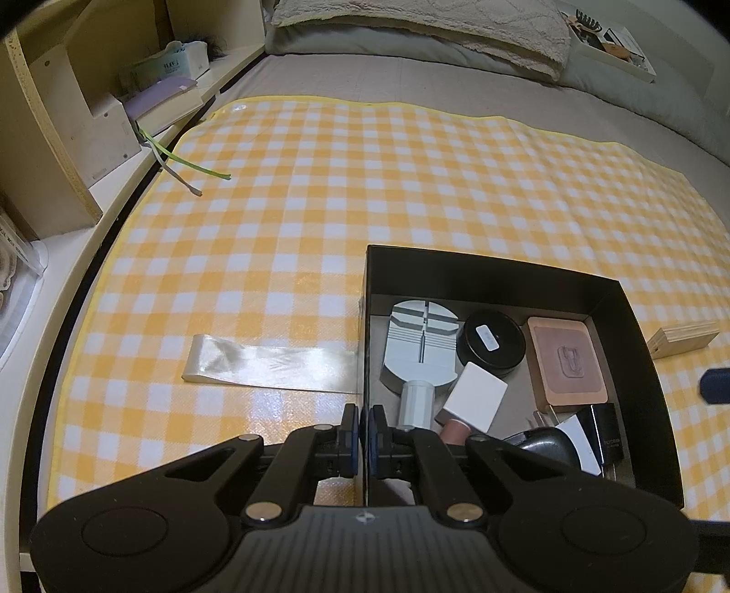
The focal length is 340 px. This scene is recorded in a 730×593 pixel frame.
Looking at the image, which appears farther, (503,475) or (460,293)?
(460,293)

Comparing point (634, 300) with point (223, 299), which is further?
point (634, 300)

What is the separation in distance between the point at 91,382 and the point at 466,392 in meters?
0.274

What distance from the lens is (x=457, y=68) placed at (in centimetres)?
61.0

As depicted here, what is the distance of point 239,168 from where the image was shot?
0.340 meters

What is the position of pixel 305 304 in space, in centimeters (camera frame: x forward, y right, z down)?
(25.2, -4.3, -2.0)

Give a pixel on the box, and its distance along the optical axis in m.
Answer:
(502, 278), 0.216 m

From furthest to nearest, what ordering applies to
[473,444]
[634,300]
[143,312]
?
[634,300] > [143,312] > [473,444]

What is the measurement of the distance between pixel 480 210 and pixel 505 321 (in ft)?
0.516

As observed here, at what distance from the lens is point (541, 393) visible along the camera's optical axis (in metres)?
0.217

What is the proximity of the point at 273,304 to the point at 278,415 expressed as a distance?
87 mm

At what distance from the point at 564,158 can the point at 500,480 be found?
547 millimetres

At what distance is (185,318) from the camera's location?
236 millimetres

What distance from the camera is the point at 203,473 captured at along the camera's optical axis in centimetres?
7.6

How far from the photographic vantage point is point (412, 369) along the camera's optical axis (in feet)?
0.684

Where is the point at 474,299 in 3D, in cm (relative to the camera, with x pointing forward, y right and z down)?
(23.4, 8.0, -2.3)

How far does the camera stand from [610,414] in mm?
196

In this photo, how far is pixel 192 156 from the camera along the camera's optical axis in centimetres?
34.7
